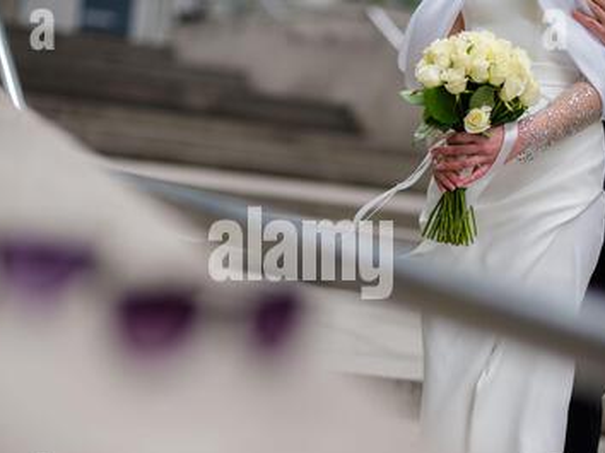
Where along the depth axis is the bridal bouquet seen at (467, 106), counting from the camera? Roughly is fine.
approx. 3.13 m

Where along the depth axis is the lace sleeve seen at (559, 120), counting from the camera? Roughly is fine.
approx. 3.20 m

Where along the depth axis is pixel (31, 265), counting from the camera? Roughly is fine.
approx. 2.12 m

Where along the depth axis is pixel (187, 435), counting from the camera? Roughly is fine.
approx. 2.24 m

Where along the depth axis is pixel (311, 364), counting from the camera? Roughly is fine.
approx. 2.18 m

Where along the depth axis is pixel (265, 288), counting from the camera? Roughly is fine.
approx. 2.08 m

